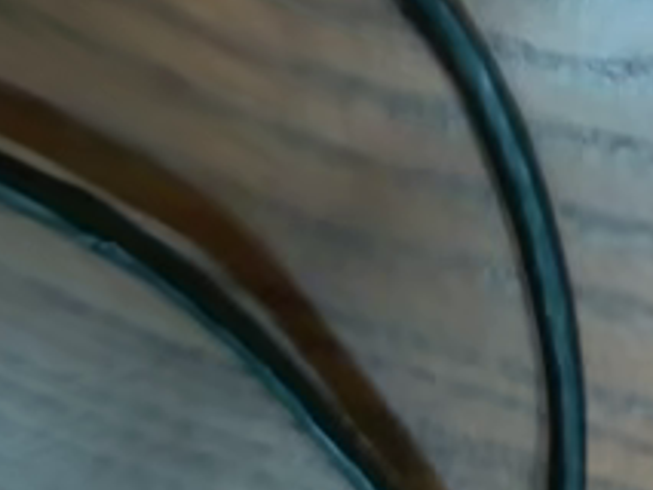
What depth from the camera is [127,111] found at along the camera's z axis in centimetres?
11.1

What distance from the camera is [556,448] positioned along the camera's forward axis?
0.123 metres

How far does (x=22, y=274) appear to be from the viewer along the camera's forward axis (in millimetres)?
118

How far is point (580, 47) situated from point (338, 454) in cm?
5.6

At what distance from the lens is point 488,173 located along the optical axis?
11.2cm

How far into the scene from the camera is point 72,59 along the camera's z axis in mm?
109

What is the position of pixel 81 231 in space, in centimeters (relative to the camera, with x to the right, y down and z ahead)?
(-2.7, -0.1, 11.4)

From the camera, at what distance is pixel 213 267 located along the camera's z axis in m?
0.117

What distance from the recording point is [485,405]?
122mm

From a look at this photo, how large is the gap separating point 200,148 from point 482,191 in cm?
3.2

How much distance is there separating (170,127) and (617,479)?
71 mm

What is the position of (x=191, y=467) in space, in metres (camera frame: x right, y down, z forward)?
(-0.017, 0.028, 0.126)

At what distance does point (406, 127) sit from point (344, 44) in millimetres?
11

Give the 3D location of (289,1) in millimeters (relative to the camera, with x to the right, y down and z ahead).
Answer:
(-4, -25, 107)

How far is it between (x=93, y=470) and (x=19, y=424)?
11mm

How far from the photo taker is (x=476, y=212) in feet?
0.373

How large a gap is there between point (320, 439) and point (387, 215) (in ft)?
0.096

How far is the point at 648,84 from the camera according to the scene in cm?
10.8
